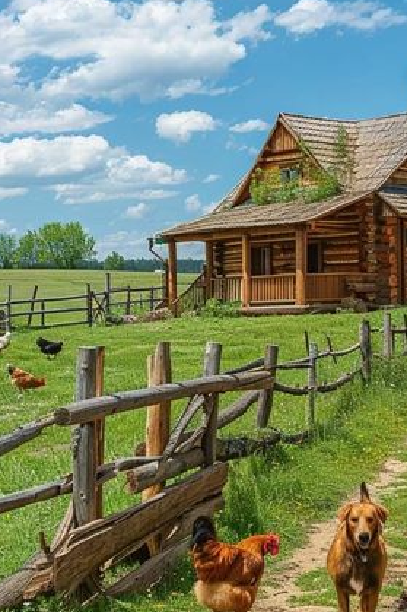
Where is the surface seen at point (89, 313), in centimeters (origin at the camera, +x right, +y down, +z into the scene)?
(-431, 27, 3727)

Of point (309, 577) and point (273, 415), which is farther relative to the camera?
point (273, 415)

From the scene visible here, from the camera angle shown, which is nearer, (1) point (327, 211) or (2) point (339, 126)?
(1) point (327, 211)

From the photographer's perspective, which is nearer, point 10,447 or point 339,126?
point 10,447

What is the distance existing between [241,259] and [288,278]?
4.11 metres

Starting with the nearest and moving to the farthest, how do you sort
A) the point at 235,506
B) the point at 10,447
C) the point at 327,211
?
the point at 10,447, the point at 235,506, the point at 327,211

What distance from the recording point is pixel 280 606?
7.59 m

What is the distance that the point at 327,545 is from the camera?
9.28m

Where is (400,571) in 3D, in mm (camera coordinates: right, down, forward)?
(1652, 2226, 8403)

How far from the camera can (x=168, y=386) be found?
812 centimetres

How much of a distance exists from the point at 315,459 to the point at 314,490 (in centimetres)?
138

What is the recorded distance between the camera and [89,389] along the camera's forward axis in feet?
24.0

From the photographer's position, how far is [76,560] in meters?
6.62

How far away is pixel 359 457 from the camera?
12992 millimetres

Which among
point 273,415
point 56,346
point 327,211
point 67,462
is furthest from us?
point 327,211

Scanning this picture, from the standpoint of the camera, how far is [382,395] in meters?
17.0

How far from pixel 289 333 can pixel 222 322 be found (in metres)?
5.36

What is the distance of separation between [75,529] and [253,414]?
8614 mm

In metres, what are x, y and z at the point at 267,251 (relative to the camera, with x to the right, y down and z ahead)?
(2.42, -2.04, 37.23)

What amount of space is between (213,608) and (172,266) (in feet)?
104

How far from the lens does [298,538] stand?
9.47 meters

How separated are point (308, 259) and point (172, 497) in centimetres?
2906

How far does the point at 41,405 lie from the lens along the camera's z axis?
17695 mm
